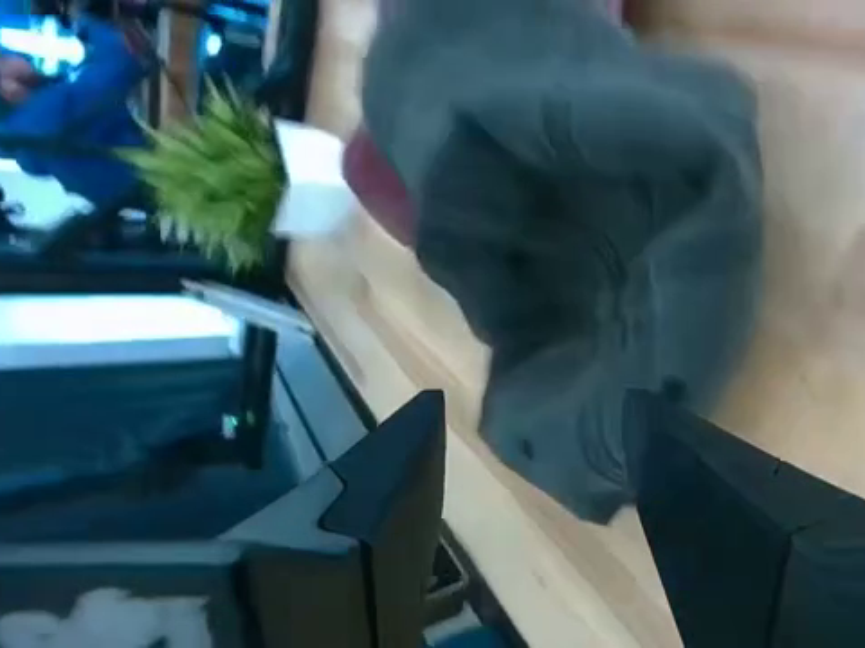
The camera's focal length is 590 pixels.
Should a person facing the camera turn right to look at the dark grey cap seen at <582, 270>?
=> no
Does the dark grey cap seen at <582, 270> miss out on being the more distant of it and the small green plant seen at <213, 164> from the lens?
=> yes
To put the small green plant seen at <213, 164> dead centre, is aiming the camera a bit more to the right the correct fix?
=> no
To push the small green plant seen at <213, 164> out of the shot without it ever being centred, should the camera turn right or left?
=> right
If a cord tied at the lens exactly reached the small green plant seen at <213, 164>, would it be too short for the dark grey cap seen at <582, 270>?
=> no
